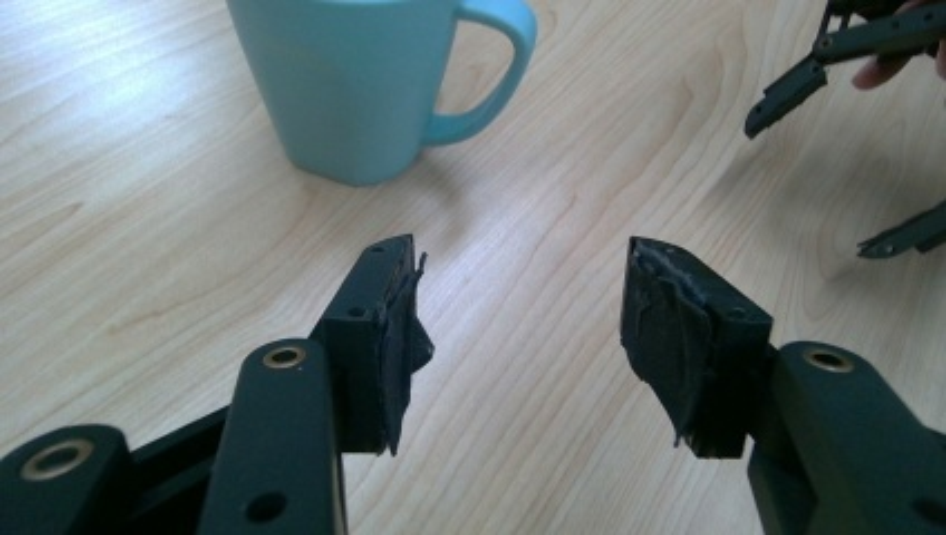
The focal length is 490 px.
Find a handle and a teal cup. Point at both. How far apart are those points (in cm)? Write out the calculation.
Handle: at (454, 132), depth ≈ 21.9 cm
Teal cup: at (346, 56), depth ≈ 16.3 cm
Gap across the image ≈ 3.6 cm
Depth gap = 21.9 - 16.3 = 5.6 cm
Total distance = sqrt(gap across the image^2 + depth gap^2) = sqrt(3.6^2 + 5.6^2) = 6.7 cm
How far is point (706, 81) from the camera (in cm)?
31.7
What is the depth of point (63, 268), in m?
0.189
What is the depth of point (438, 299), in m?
0.210
